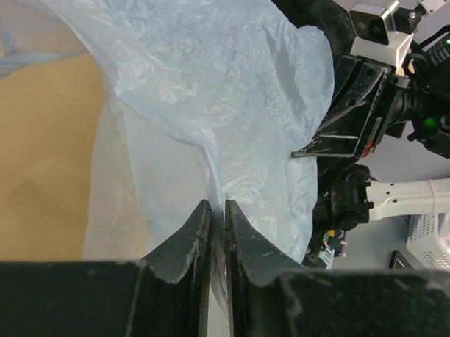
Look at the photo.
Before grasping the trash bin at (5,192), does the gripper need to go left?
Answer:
yes
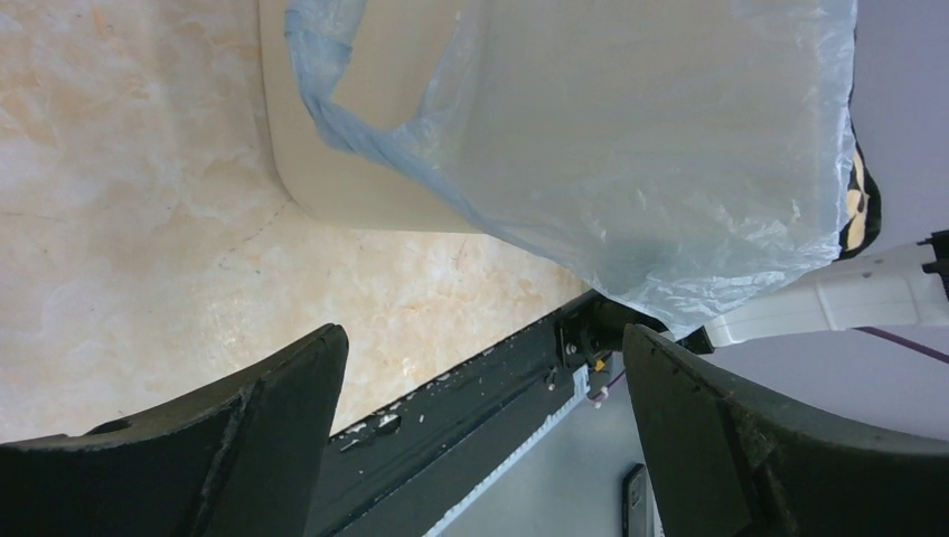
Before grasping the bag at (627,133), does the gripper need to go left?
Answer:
no
